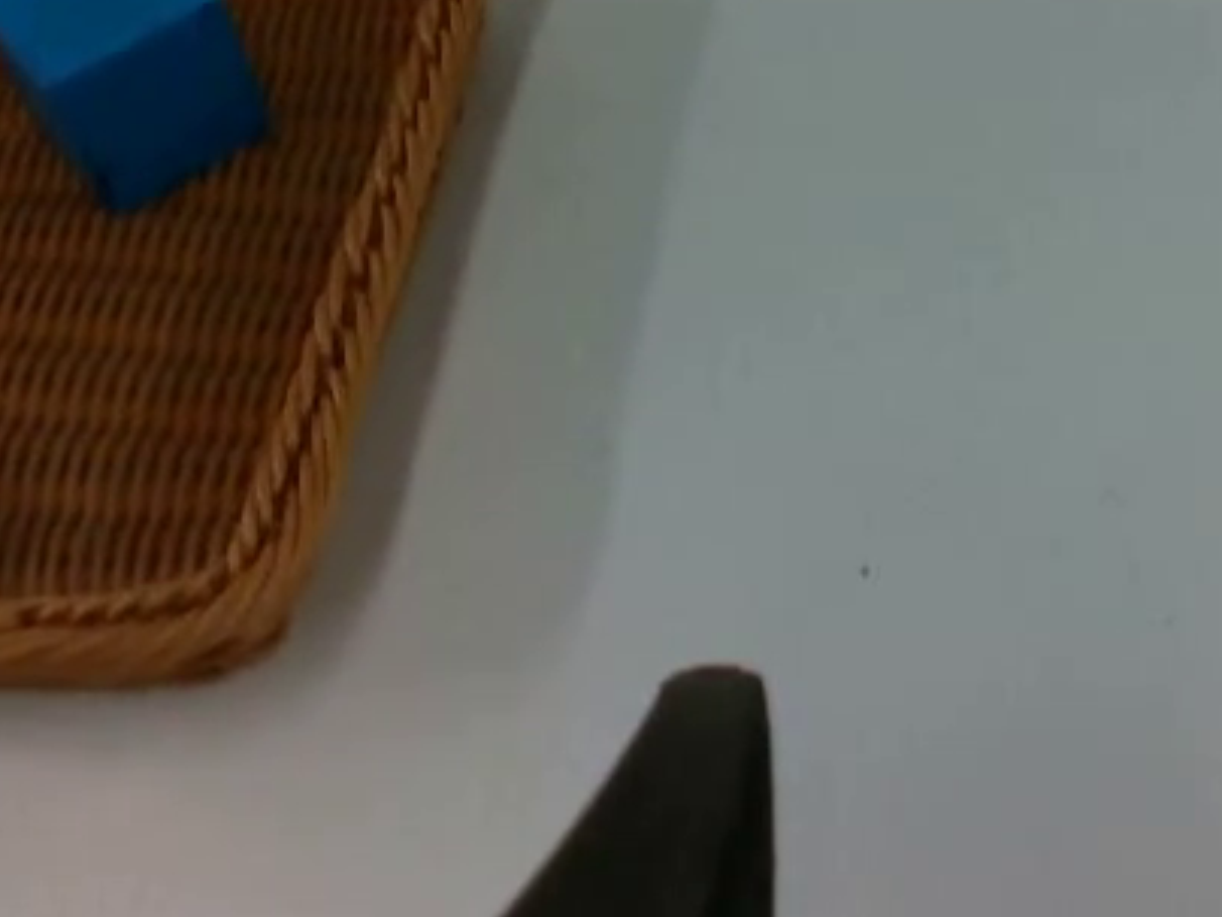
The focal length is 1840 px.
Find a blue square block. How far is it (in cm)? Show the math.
Location: (113, 31)
Edges: (34, 107), (221, 2)
Apparent span = √((221 − 34)² + (107 − 2)²) = 214 px
Real span ≈ 5.3 cm
Depth = focal length × real span / apparent span = 1840 × 5.3 / 214 = 45.6 cm
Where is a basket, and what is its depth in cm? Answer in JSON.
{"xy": [125, 388], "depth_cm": 46.4}
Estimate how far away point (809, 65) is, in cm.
55.9
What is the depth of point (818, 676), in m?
0.428
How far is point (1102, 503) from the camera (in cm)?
45.7
